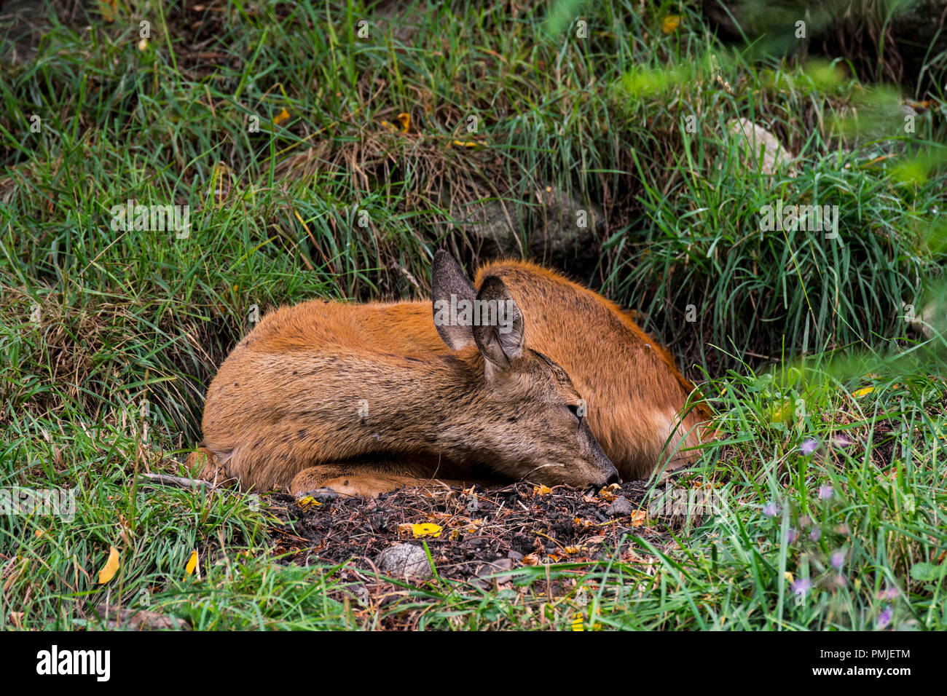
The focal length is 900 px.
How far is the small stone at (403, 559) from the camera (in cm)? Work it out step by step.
Opposite edges: (374, 561), (429, 562)
True size ≈ 19.6 cm
Apparent size = sqrt((429 - 374)^2 + (562 - 561)^2) = 55 px
Distance from the camera = focal length * true size / apparent size = 900 * 19.6 / 55 = 320.7 cm
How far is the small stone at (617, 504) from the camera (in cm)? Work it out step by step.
Opposite edges: (607, 507), (633, 507)
True size ≈ 11.1 cm
Apparent size = 633 - 607 = 26 px
Distance from the camera = focal length * true size / apparent size = 900 * 11.1 / 26 = 384.2 cm
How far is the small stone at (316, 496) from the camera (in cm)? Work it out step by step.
Opposite edges: (296, 502), (339, 493)
True size ≈ 18.9 cm
Apparent size = sqrt((339 - 296)^2 + (502 - 493)^2) = 44 px
Distance from the camera = focal length * true size / apparent size = 900 * 18.9 / 44 = 386.6 cm
